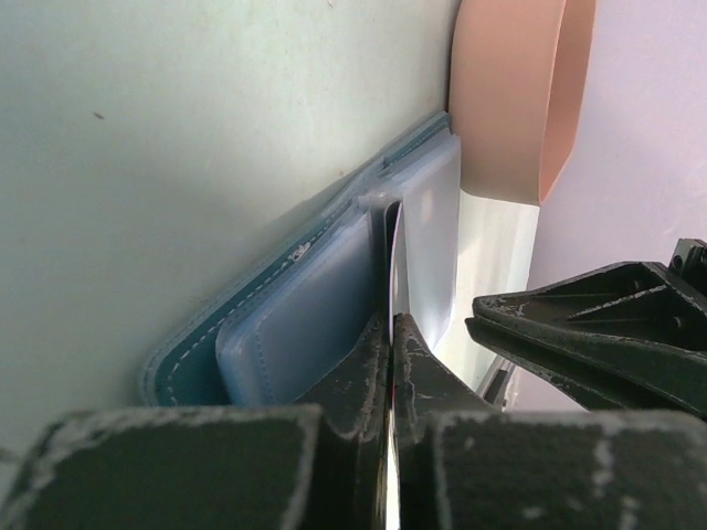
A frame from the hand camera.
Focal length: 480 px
From where the picture was taken, the surface at [446, 109] is about 20 cm away.
The depth of the surface at [69, 349] is 7 cm.
Measured from the camera, the farther of the surface at [249, 136] and the surface at [677, 254] is the surface at [677, 254].
